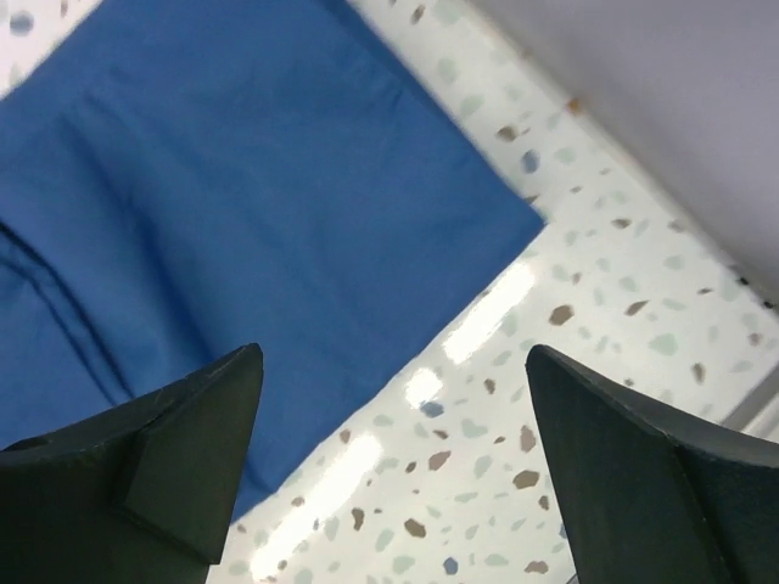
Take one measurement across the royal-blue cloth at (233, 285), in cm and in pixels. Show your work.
True span ≈ 31.8 cm
Edge pixels: (31, 77), (354, 409)
Span in the image = √((354 - 31)² + (409 - 77)²) = 463 px
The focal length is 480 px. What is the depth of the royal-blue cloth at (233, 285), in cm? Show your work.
Distance from the camera = focal length × true span / span in the image = 480 × 31.8 / 463 = 33.0 cm
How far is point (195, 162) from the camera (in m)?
0.332
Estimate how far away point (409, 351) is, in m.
0.353
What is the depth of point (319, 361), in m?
0.348
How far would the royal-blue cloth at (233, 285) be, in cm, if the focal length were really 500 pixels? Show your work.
Distance from the camera = focal length × true span / span in the image = 500 × 31.8 / 463 = 34.3 cm
